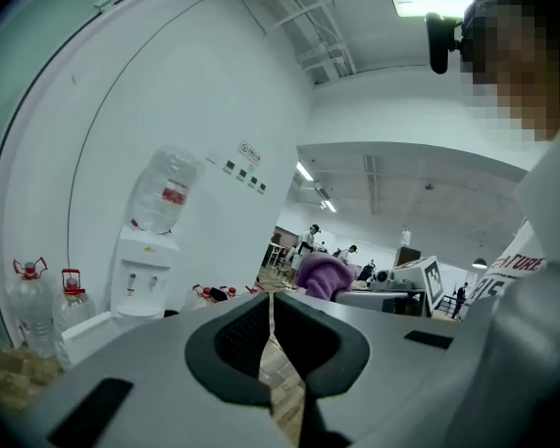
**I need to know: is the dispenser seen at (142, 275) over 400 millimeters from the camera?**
Yes

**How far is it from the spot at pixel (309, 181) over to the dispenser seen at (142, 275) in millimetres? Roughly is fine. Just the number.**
4780

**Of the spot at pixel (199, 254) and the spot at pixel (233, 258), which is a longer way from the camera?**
spot at pixel (233, 258)

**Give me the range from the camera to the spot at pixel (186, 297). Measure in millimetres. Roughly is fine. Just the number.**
985

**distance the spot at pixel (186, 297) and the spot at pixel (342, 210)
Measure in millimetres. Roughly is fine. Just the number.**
5620

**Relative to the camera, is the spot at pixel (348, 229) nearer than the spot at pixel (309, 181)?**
No

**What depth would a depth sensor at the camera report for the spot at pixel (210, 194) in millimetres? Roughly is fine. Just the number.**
1001

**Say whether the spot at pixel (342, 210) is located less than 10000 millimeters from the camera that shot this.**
Yes

